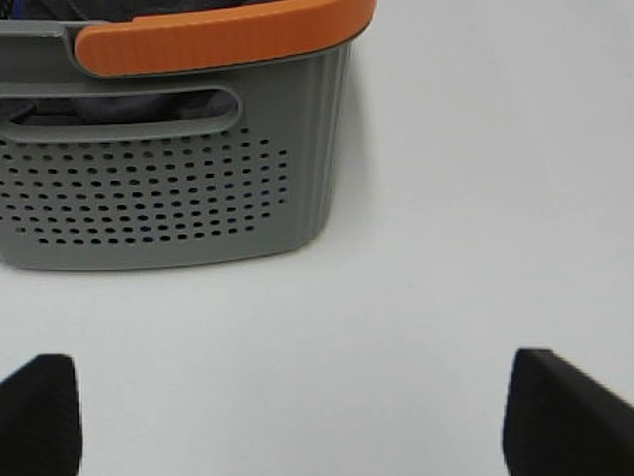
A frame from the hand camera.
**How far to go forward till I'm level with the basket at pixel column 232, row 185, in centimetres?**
27.4 centimetres

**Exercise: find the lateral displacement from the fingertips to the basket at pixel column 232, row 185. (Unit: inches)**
Left: 1.2 inches

